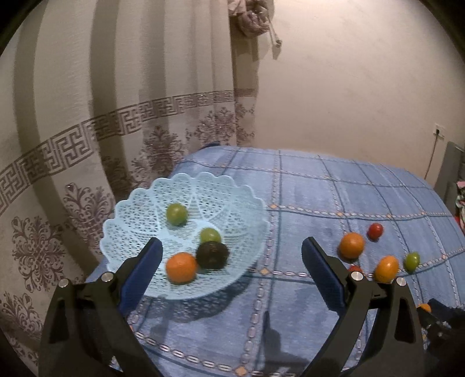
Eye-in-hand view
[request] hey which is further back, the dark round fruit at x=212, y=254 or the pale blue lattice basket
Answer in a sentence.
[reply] In terms of distance to the camera, between the dark round fruit at x=212, y=254 and the pale blue lattice basket the larger belongs to the pale blue lattice basket.
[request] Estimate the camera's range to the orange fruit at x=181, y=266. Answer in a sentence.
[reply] Judging by eye, the orange fruit at x=181, y=266 is 6.9 in from the camera.
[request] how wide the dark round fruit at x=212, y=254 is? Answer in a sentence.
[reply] Edge to edge, the dark round fruit at x=212, y=254 spans 1.5 in.
